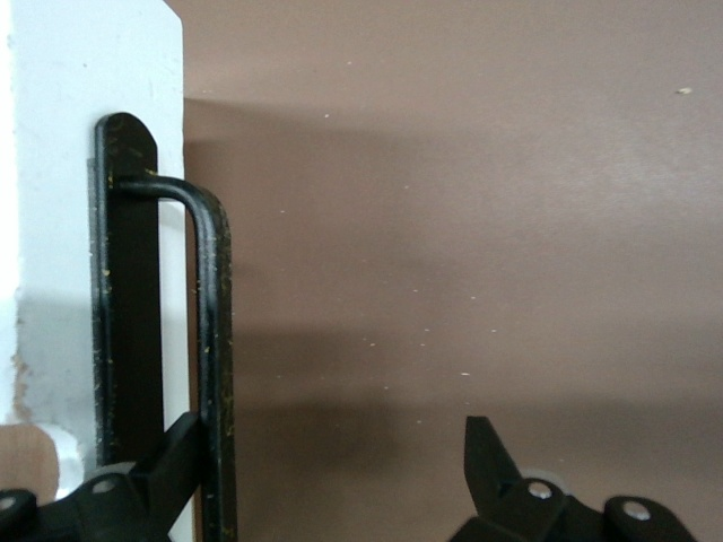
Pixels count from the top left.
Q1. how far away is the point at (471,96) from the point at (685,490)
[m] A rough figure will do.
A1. 0.28

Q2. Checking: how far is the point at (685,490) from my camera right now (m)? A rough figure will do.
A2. 0.27

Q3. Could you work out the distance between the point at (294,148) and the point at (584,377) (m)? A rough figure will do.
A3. 0.24

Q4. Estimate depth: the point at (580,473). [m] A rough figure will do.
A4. 0.28

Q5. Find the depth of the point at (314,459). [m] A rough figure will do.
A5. 0.30

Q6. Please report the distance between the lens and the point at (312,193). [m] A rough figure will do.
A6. 0.29

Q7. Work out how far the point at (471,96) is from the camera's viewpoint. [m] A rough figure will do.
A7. 0.28

